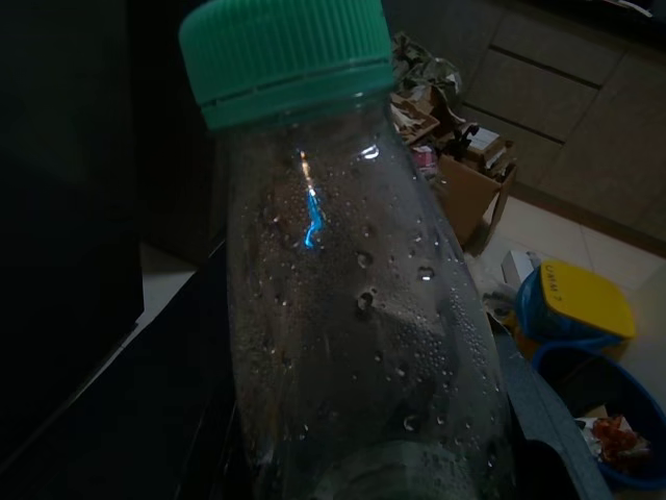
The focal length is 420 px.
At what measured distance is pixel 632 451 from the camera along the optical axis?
798 mm

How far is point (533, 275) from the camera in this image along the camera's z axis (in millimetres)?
1163

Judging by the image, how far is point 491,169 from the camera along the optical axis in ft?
4.506

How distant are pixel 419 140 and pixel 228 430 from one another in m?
1.171

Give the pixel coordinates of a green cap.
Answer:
(282, 55)

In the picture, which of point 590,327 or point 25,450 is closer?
point 25,450

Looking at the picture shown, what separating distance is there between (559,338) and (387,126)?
1.121m

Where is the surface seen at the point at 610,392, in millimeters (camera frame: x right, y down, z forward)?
(591, 315, 901)

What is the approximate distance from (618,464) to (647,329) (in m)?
0.331

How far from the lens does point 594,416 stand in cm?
86.6

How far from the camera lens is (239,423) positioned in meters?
0.071

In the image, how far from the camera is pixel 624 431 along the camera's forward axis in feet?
2.672

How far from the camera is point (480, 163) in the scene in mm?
1355

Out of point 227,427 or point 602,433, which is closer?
point 227,427

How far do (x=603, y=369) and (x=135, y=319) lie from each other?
1017 millimetres

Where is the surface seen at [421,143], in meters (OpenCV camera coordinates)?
(0.246, -0.285, 1.184)

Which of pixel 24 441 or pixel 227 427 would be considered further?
pixel 24 441

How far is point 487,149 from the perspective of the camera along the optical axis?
1356 mm
